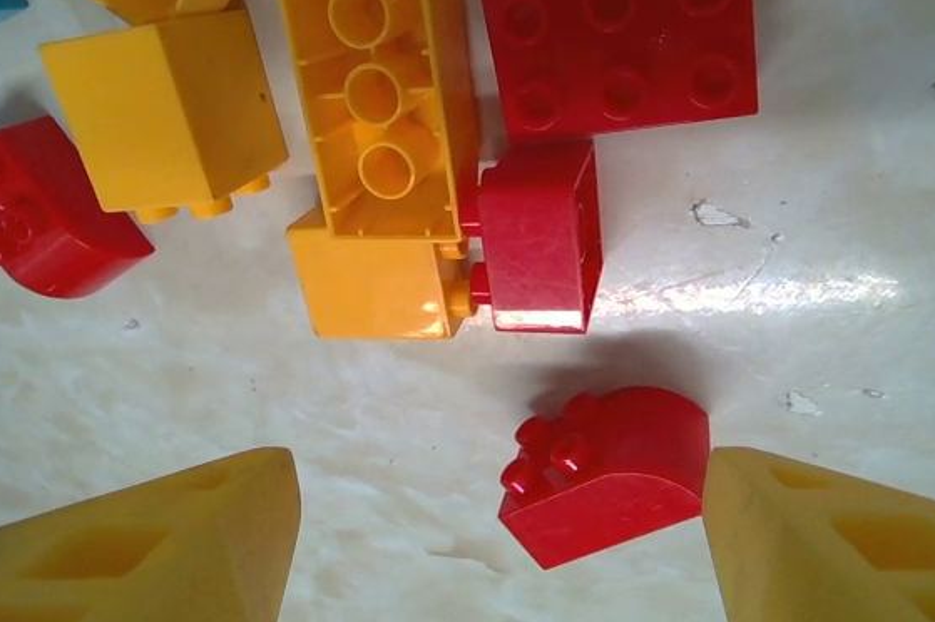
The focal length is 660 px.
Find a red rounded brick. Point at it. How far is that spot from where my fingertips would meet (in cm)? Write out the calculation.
Where the fingertips would meet: at (501, 479), depth ≈ 9.3 cm
Red rounded brick: at (606, 472), depth ≈ 14.6 cm
Ahead = object depth - fingertip depth = 14.6 - 9.3 = 5.3 cm
Right of the fingertips ≈ 2.4 cm
Down from the fingertips ≈ 1.8 cm
Straight-line distance = √(ahead² + right² + down²) = √(5.3² + 2.4² + 1.8²) = 6.1 cm
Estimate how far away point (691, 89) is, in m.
0.117
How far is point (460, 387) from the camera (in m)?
0.186
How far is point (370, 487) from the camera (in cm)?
21.2
